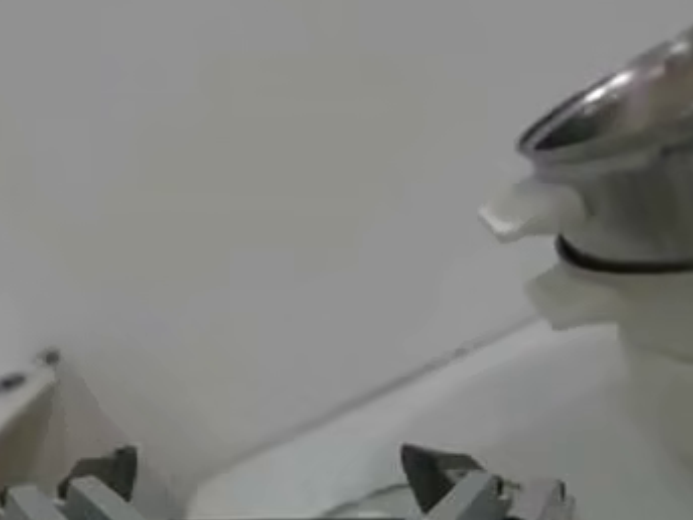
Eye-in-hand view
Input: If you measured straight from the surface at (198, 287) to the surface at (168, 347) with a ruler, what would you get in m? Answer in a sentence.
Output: That's roughly 0.080 meters.
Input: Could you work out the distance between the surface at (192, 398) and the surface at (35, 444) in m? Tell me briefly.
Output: Looks like 0.207 meters.
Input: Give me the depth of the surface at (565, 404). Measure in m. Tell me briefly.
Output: Estimated at 0.569 meters.
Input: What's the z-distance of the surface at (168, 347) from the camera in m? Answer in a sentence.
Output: It's roughly 0.734 meters from the lens.
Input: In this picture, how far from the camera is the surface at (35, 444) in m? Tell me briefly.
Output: Around 0.744 meters.
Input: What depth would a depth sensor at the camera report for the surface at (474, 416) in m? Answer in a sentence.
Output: The camera is 0.616 meters from the surface at (474, 416).
